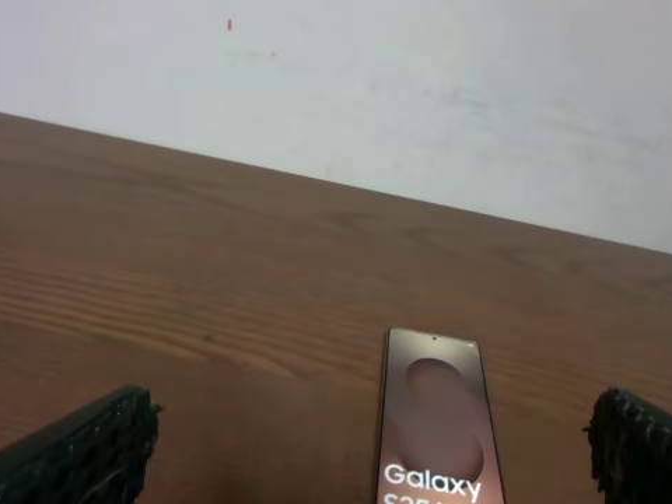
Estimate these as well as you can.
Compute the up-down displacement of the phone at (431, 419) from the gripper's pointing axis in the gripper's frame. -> Down: 155 millimetres.
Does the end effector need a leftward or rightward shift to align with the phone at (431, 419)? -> Right.
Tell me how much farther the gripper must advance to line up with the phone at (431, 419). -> 147 millimetres.
